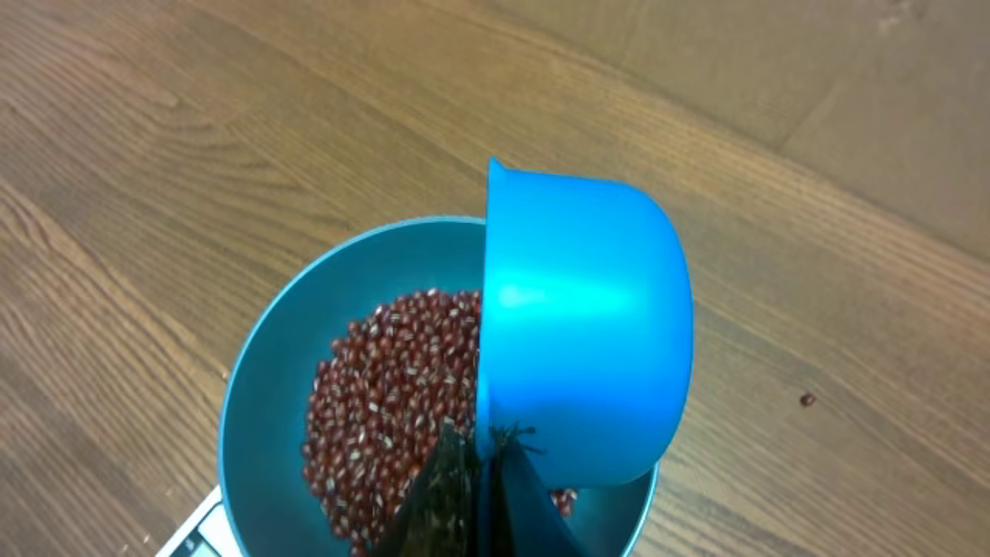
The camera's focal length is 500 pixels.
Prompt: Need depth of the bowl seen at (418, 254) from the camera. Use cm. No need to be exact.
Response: 24 cm

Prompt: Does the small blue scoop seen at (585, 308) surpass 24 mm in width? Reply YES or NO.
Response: YES

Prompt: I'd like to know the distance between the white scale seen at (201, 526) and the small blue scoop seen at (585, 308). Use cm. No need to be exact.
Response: 25 cm

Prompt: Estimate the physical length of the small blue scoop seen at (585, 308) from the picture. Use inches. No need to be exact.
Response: 3 in

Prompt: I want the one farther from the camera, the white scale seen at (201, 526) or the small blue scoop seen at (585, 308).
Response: The white scale

